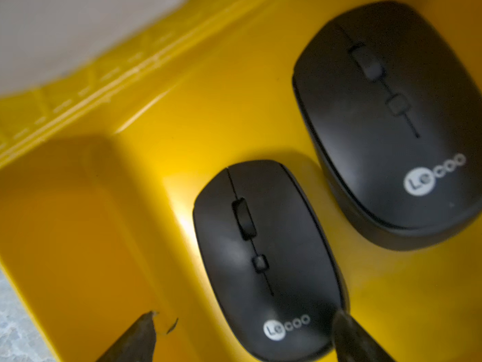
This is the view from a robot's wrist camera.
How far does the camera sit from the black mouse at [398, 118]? Looks like 9 cm.
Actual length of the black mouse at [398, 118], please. Around 9 cm, longest side.
